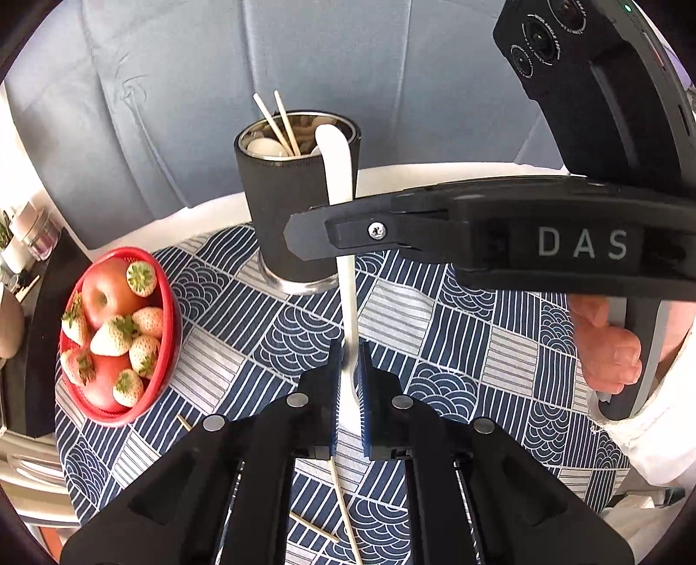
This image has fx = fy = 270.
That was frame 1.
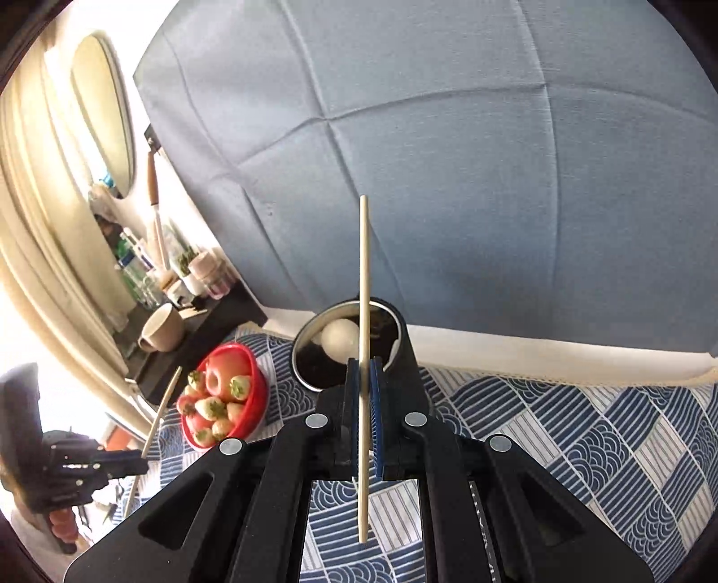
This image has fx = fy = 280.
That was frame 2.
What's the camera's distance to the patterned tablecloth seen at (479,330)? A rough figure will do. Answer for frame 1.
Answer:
Approx. 11 inches
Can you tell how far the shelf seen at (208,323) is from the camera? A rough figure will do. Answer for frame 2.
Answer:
Approx. 21 inches
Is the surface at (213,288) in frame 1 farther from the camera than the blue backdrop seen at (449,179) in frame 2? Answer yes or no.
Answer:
Yes
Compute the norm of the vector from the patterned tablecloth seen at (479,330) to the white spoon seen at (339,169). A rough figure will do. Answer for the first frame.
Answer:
Approx. 10 inches
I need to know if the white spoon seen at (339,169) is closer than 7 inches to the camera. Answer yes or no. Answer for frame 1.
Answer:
Yes
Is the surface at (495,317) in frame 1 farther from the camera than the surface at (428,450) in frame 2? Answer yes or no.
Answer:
Yes
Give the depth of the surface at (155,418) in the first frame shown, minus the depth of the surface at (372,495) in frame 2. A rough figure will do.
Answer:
-2 inches
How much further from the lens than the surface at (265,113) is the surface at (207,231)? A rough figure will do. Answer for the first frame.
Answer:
Approx. 6 inches
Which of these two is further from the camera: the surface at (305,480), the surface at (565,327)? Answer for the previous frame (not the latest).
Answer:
The surface at (565,327)
